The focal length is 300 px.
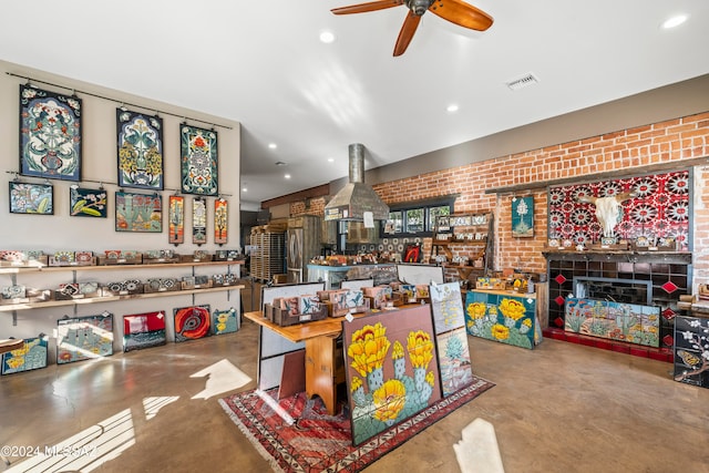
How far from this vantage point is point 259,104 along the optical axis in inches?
170

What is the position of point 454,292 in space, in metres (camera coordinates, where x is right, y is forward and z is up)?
(0.97, 2.92, -0.55)

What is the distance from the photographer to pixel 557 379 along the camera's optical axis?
2953 mm

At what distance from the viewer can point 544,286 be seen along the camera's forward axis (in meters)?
4.32

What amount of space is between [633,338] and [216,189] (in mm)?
5884

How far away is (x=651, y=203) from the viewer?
359cm

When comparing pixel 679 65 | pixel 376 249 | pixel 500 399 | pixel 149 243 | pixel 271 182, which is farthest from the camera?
pixel 271 182

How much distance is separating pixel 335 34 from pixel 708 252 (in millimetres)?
4528

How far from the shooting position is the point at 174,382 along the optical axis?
2891 mm

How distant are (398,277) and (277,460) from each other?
125 inches

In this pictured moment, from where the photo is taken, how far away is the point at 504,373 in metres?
3.09

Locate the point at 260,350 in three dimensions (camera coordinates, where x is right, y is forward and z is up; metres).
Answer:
(-0.82, 2.66, -1.00)

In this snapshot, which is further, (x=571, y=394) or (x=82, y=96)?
(x=82, y=96)

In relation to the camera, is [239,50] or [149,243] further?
[149,243]

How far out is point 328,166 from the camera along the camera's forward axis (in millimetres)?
7152

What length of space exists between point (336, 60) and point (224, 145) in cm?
240

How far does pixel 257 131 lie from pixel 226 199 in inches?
54.8

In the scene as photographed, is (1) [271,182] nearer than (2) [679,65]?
No

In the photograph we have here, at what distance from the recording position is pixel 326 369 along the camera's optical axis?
2359mm

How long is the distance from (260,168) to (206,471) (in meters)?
6.70

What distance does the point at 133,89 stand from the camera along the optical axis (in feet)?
12.6

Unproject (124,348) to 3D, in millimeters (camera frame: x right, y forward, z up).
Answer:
(-2838, 3734, -1382)

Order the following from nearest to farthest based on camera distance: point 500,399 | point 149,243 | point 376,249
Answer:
point 500,399 < point 149,243 < point 376,249
